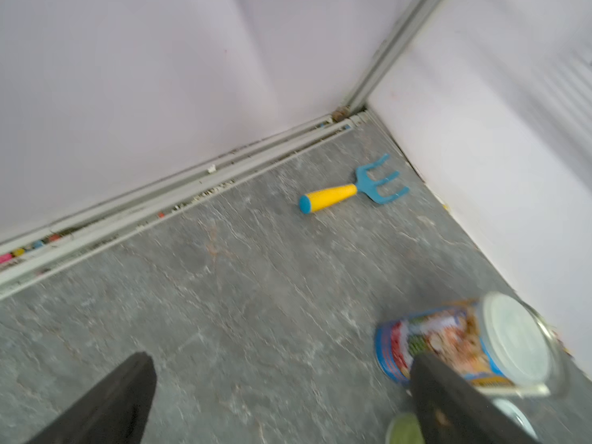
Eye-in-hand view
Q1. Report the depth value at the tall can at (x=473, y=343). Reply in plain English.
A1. Somewhere near 243 mm.

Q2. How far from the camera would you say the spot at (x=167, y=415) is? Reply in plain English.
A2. 227 mm or so.

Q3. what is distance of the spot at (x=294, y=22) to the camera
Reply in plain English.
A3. I'd say 290 mm.

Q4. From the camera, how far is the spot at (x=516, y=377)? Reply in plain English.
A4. Roughly 228 mm.

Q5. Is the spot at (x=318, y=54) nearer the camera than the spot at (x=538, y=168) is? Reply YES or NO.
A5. YES.

